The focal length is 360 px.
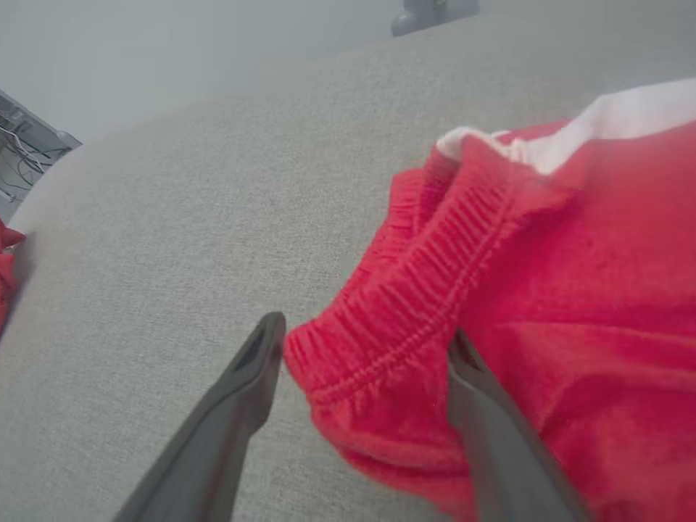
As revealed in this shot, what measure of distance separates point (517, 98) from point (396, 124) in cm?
6.9

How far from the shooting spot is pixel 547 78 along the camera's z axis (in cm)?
19.3

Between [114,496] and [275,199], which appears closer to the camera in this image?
[114,496]

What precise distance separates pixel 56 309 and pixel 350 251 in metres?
0.25

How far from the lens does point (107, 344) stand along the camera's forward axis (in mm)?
229

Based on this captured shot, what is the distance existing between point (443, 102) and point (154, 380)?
23.3 centimetres

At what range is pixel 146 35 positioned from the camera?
58.6 centimetres

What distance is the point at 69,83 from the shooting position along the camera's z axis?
0.72 metres

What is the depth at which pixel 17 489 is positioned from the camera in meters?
0.21

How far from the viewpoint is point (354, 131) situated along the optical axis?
236 millimetres

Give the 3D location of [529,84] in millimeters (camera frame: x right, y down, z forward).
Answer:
(101, -98, 196)

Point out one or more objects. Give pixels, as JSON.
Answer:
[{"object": "red shorts", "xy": [614, 290]}]

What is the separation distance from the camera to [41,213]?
1.277 ft

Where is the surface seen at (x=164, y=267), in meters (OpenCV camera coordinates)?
(-0.124, 0.004, 0.242)

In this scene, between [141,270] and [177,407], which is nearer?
[177,407]

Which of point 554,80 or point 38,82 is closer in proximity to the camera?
point 554,80

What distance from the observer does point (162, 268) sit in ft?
0.80

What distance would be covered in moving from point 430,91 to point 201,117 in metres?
0.22
